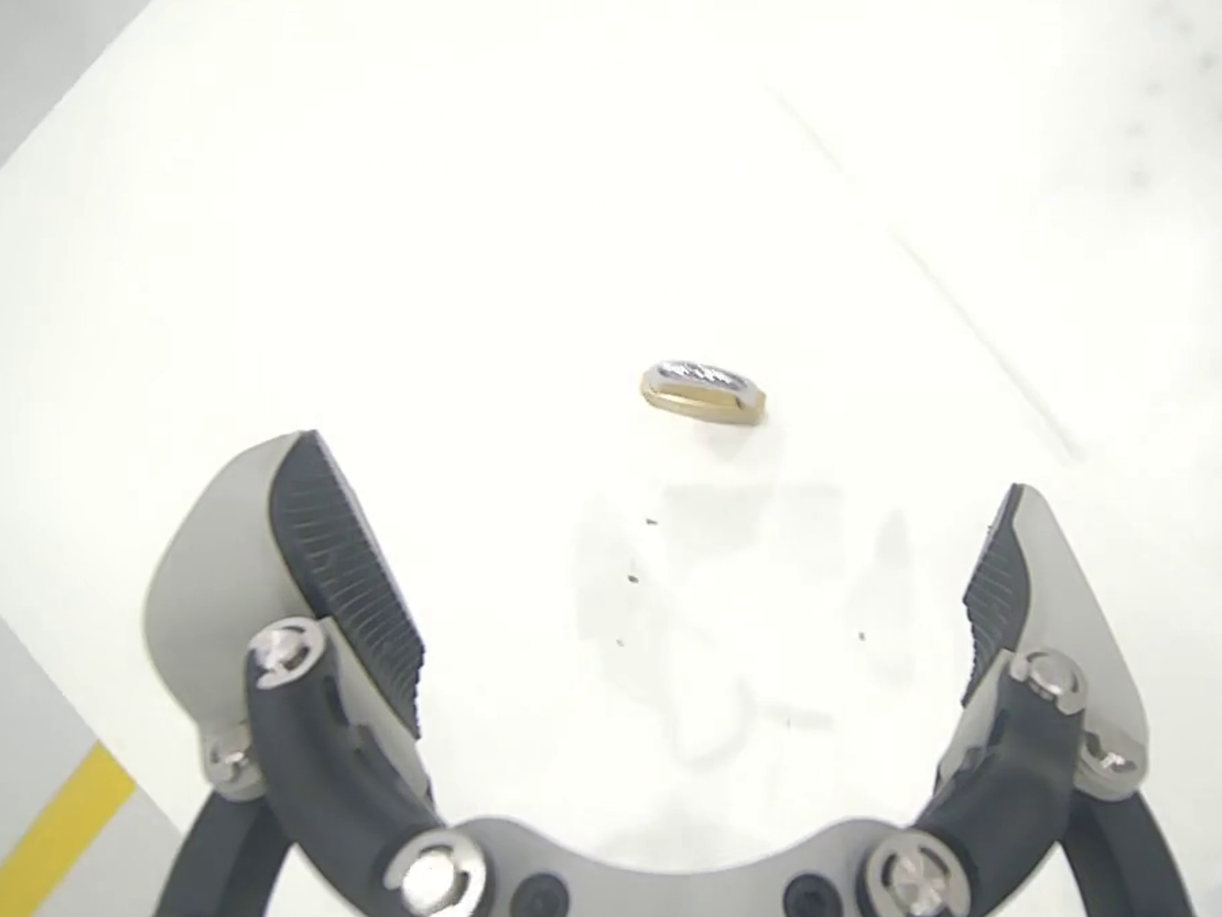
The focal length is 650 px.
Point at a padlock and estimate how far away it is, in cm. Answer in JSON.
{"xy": [702, 393], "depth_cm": 22.0}
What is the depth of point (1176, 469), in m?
0.252
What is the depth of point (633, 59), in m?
0.272
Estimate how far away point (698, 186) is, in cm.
26.7
